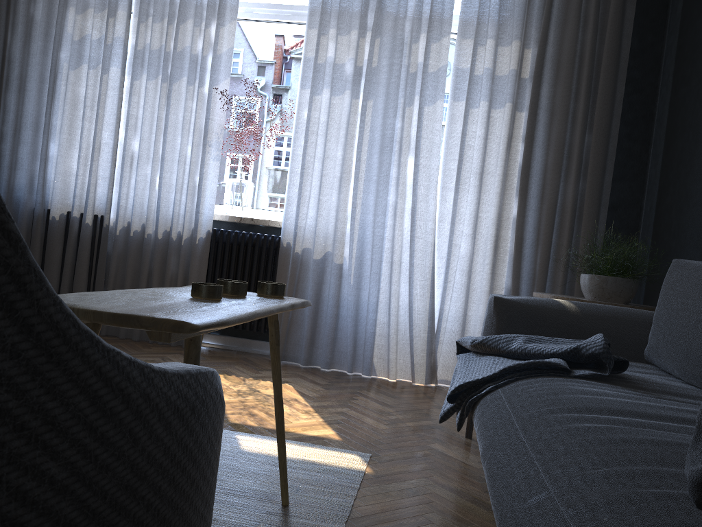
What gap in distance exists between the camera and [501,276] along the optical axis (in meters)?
3.39

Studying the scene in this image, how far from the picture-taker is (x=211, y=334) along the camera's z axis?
386 centimetres

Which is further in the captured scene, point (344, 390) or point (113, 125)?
point (113, 125)

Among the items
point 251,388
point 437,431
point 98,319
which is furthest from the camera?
point 251,388

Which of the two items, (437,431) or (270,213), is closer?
(437,431)

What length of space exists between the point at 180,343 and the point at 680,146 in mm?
2984

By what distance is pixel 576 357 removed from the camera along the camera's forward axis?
169 cm

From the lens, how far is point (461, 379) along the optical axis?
6.05ft

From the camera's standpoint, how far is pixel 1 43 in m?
3.88

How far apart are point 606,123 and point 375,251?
1.44 metres

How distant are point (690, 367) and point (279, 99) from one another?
3076 mm

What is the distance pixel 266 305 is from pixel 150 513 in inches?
35.9

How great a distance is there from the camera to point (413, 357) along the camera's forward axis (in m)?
3.43

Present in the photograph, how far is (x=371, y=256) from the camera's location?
3.49 m

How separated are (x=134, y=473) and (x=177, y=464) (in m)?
0.05

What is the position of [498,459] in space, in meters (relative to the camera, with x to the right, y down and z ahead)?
(0.28, 0.35, 1.14)

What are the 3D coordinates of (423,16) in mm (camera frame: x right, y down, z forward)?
(417, -1476, 3503)

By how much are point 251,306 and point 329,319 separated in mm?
2334

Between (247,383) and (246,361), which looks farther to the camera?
(246,361)

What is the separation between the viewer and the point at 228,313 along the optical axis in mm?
1033

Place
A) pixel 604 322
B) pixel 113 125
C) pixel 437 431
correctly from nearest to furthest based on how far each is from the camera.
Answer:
pixel 604 322
pixel 437 431
pixel 113 125

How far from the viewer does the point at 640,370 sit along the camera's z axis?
1933 mm

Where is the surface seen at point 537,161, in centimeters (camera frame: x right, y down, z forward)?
(104, -62, 339)
